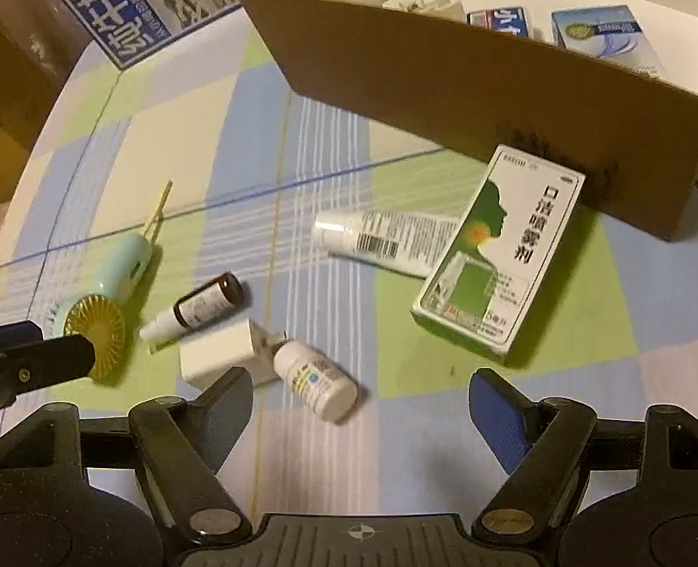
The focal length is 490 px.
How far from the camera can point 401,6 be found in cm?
37.4

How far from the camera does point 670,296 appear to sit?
0.788 ft

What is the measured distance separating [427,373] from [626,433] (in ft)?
0.637

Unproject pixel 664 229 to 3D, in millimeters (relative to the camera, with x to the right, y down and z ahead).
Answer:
(182, -29, 246)

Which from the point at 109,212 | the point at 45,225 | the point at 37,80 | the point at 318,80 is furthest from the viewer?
the point at 37,80

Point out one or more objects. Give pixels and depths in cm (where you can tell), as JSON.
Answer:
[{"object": "small white bottle", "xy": [315, 378], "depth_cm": 26.7}, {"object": "mint handheld fan", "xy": [109, 304], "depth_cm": 34.7}, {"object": "brown box", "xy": [468, 89], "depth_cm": 26.7}, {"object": "green carton", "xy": [499, 250], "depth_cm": 25.3}, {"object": "white adapter", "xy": [219, 354]}, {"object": "dark vial", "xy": [196, 308], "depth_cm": 33.0}]

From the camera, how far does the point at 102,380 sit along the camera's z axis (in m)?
0.357

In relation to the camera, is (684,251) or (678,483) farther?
(684,251)

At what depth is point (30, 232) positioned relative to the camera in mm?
499

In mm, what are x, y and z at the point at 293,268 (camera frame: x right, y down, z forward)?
(-38, -10, 344)

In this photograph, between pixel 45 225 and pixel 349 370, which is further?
pixel 45 225

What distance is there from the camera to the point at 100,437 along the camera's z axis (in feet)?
0.272

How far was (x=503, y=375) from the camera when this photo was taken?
0.258 meters

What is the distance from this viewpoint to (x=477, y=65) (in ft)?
0.801

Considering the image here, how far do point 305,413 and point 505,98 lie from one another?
0.213m

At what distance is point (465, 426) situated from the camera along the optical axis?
25.3 cm

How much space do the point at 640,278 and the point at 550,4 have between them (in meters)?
0.281

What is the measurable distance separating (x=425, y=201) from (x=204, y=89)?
30.3 cm
